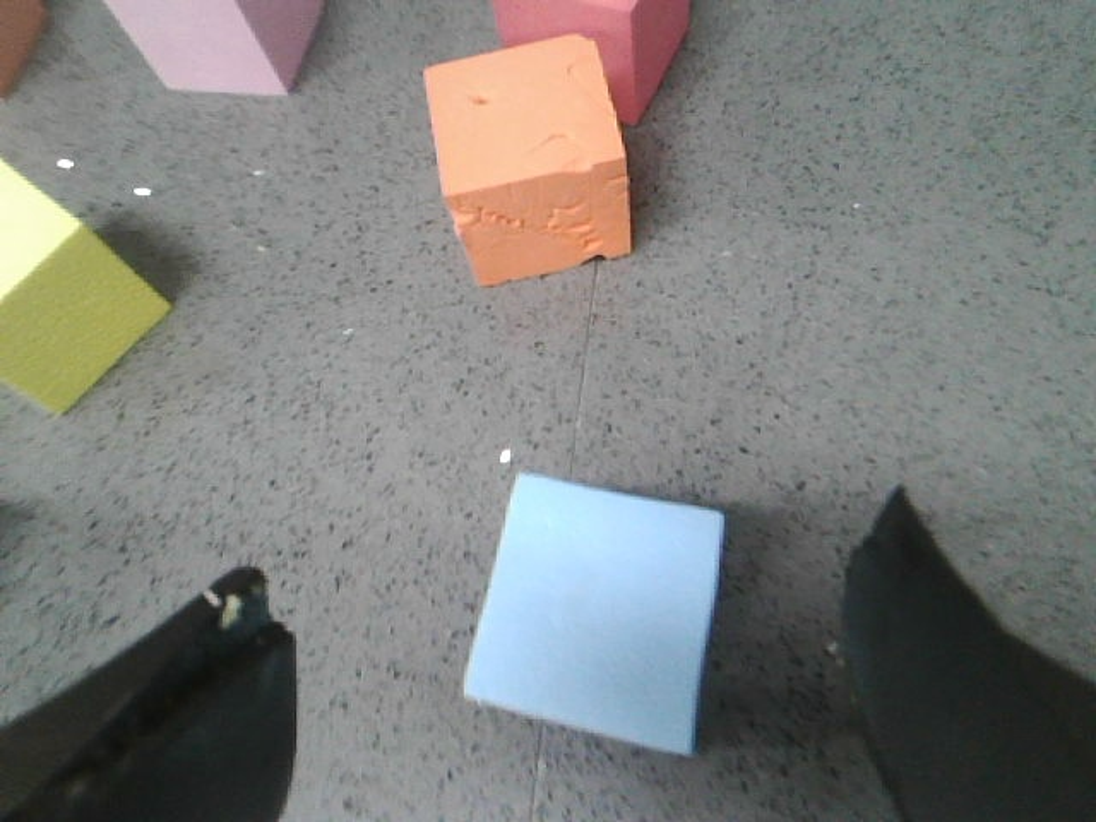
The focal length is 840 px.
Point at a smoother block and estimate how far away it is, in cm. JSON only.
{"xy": [526, 132], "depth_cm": 28.8}
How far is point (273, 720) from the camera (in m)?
0.11
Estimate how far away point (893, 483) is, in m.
0.28
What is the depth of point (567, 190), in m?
0.29
